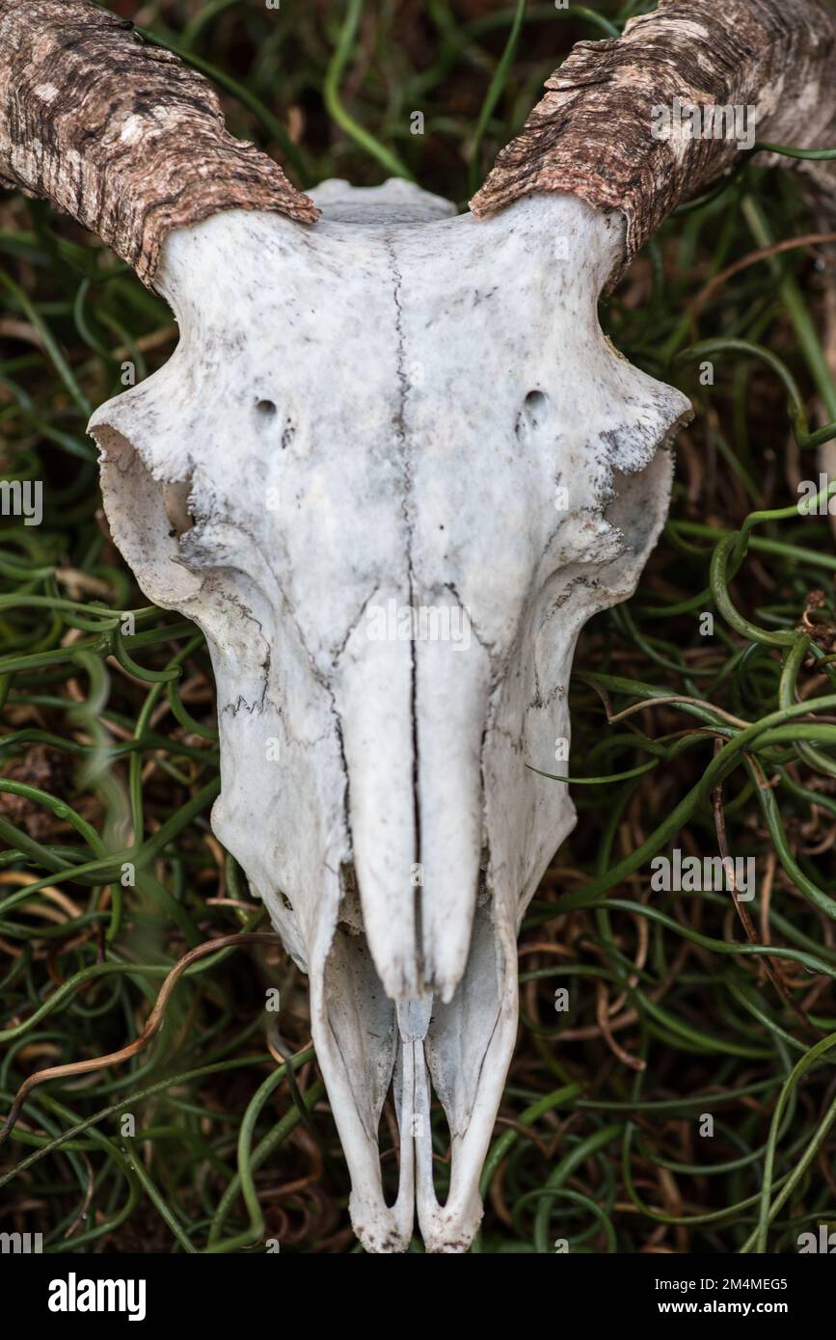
The white skull at pixel (396, 608) sits 16 in from the camera.
Measured end to end, the white skull at pixel (396, 608) is approximately 9 in.
